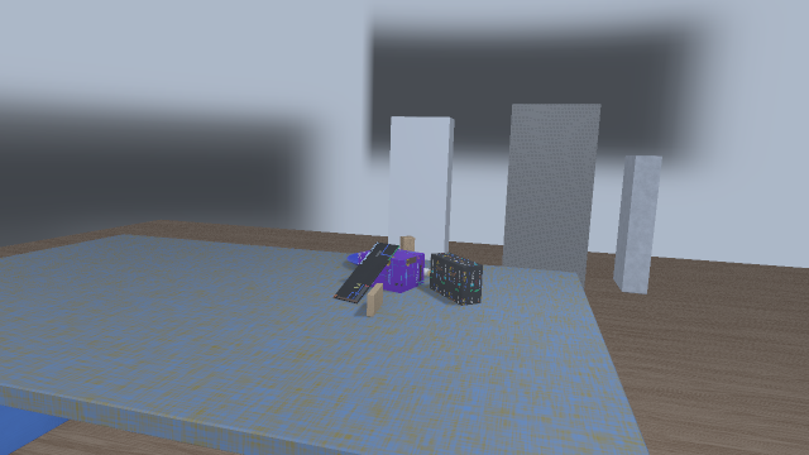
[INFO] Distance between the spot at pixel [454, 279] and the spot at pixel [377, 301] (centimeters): 17 cm
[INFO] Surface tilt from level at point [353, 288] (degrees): 32 deg
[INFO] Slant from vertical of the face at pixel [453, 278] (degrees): 0 deg
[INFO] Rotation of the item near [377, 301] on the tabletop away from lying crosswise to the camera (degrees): 81 deg
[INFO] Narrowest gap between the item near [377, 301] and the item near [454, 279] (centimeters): 14 cm
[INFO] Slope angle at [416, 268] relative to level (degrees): 90 deg
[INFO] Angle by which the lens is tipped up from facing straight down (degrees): 81 deg
